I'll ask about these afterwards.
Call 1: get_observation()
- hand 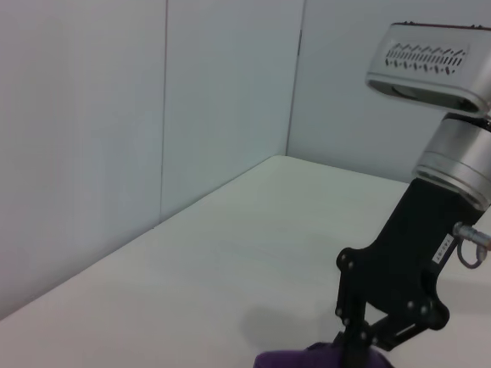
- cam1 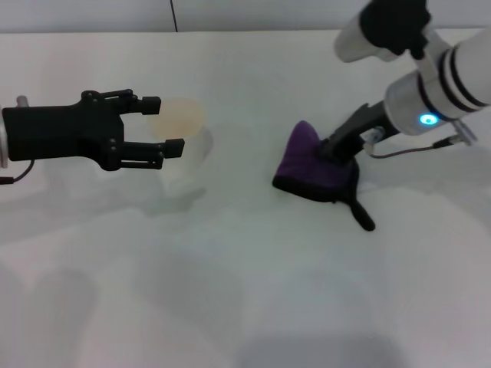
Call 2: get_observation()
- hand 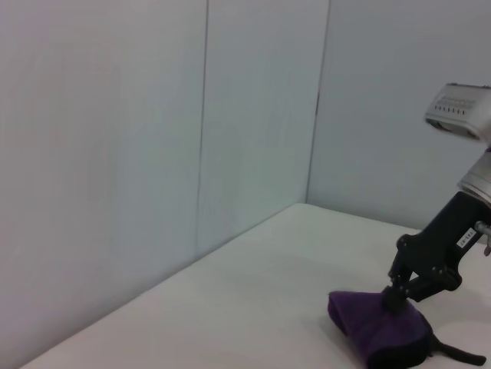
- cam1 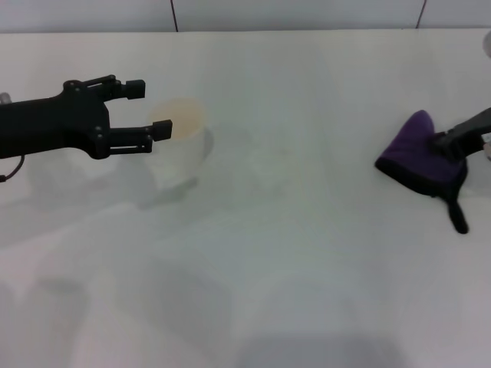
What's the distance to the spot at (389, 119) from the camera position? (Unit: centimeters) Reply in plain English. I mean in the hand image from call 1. The depth is 90.5 centimetres.
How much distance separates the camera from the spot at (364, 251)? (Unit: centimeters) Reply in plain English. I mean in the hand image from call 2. The spot at (364, 251) sits about 76.8 centimetres away.
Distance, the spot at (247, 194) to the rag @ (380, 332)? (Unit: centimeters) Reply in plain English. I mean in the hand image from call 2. The distance is about 35.0 centimetres.
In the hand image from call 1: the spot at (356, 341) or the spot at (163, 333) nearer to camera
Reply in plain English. The spot at (356, 341), I think.
